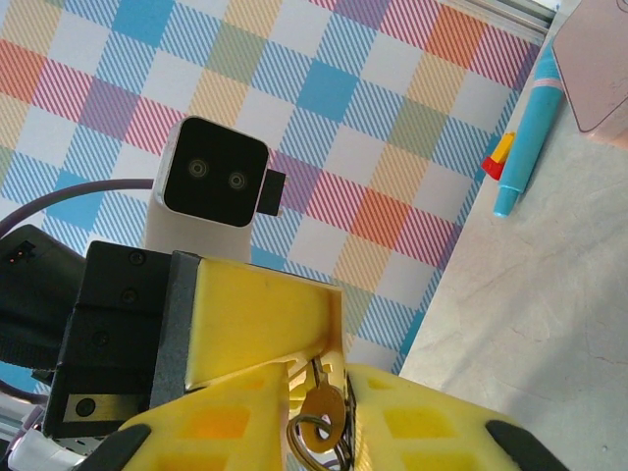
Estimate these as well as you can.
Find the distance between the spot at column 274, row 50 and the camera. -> 0.672 m.
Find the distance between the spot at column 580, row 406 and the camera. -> 0.295 m.
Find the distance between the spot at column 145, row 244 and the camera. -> 0.171 m.
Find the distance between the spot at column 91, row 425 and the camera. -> 0.132 m.
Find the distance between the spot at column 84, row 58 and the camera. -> 0.670 m.
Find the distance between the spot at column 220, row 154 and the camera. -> 0.168 m.
